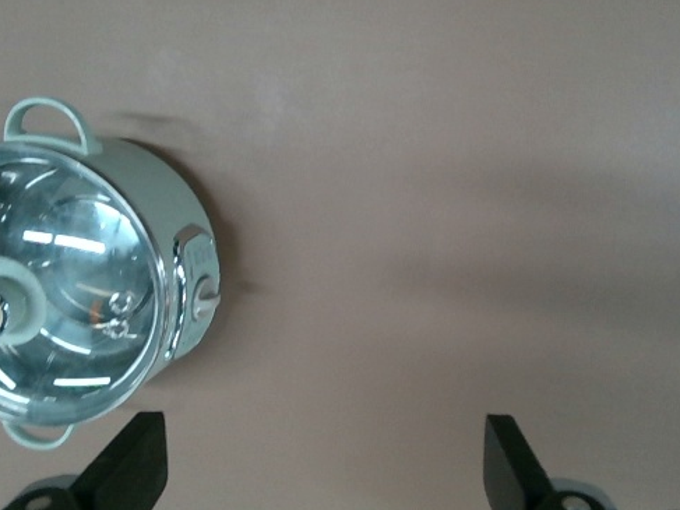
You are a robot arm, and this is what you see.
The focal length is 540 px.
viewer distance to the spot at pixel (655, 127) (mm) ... 493
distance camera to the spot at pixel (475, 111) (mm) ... 509
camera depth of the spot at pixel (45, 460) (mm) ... 650
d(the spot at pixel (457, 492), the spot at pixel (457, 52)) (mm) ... 461
